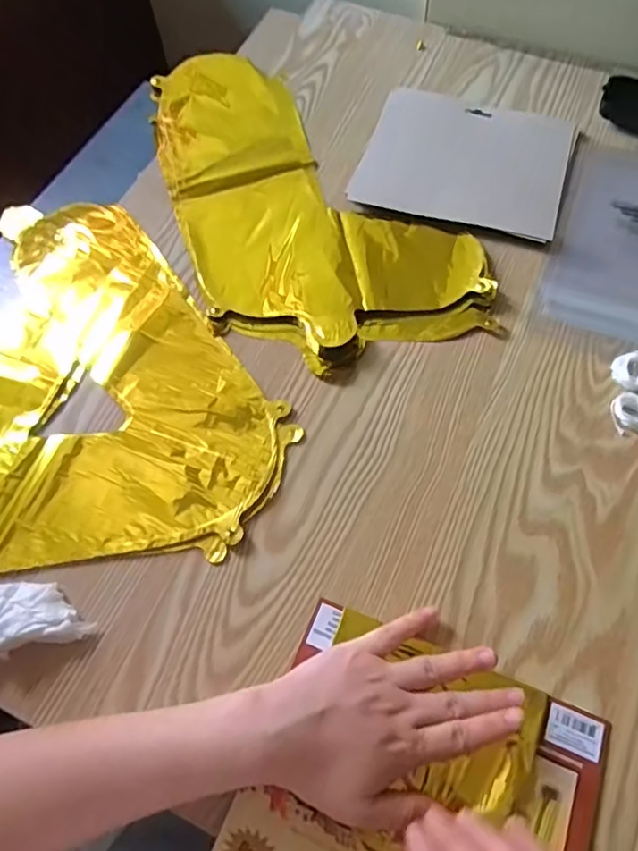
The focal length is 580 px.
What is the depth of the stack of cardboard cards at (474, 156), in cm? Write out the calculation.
Endpoints: (366, 144), (564, 185)
True size ~ 19.7 cm
Size in pixels = sqrt((564 - 366)**2 + (185 - 144)**2) = 202 px
Distance from the camera = focal length * true size / size in pixels = 580 * 19.7 / 202 = 56.6 cm
